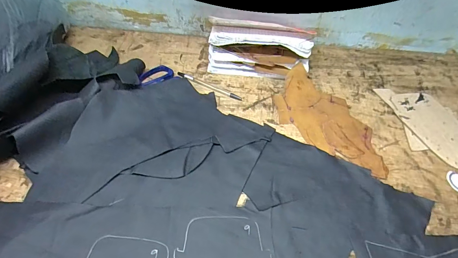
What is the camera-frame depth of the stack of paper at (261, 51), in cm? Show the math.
Edge pixels: (208, 41), (311, 52)
Real size parallel to the image plane ≈ 20.4 cm
Size in pixels = sqrt((311 - 208)^2 + (52 - 41)^2) = 104 px
Focal length ≈ 280 px
Distance from the camera = focal length * real size / size in pixels = 280 * 20.4 / 104 = 54.9 cm
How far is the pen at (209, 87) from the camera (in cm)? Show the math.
Edge pixels: (177, 73), (242, 100)
Real size parallel to the image plane ≈ 13.1 cm
Size in pixels = sqrt((242 - 177)^2 + (100 - 73)^2) = 70 px
Distance from the camera = focal length * real size / size in pixels = 280 * 13.1 / 70 = 52.4 cm
